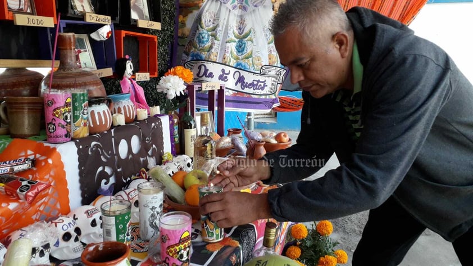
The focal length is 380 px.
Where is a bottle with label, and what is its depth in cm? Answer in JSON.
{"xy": [187, 132], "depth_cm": 180.6}
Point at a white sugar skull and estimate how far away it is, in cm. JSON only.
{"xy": [67, 239], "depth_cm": 96.0}
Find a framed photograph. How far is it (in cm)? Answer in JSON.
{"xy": [84, 53], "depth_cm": 149.9}
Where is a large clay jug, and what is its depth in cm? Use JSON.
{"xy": [71, 71], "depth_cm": 126.0}
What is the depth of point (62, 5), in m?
1.302
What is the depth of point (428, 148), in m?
1.019
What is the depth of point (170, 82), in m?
1.744
